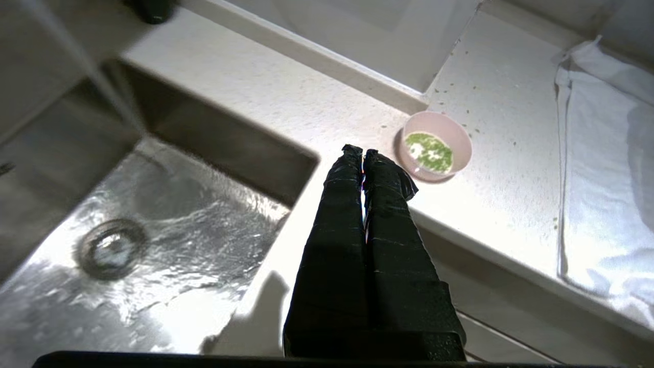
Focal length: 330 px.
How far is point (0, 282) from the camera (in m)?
0.551
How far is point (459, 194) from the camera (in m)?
0.541
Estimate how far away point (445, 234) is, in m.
0.529
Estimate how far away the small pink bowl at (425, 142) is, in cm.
54.2
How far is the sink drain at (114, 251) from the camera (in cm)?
64.8
